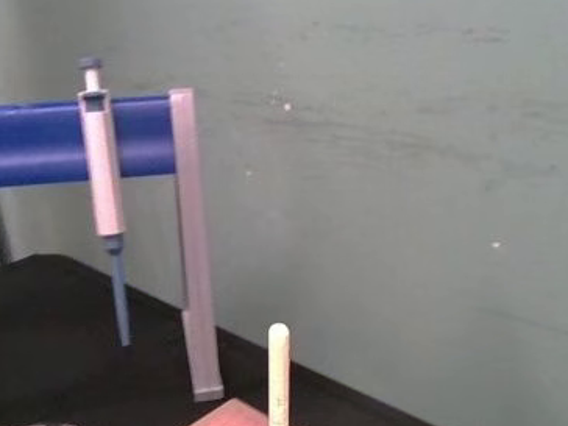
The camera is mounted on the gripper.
distance camera point <21, 200>
In m, please. Roughly is fine. Reply in plain English.

It's 1.60 meters away.

Checking: how far is point <192, 211> from my camera right now? In m, please. Roughly is fine. Reply in plain English.

Point <192, 211> sits about 0.54 meters away.

From the viewpoint of this shot, is point <216, 205> under 2.4 meters away? Yes or no?

Yes.

I need to know which of point <323, 150> and point <514, 134> is farther from the camera. Reply in plain English.

point <323, 150>

Point <236, 147> is how far from the camera? In m, please. Roughly is fine. Reply in plain English.

I'd estimate 0.99 meters.

Point <16, 253> — depth? In m, please. Roughly is fine. Reply in plain English.

It's about 1.72 meters away.

How distant is point <323, 150> from point <16, 253>? In m, please. Roughly is fine. Reply in plain English.

They're about 1.20 meters apart.

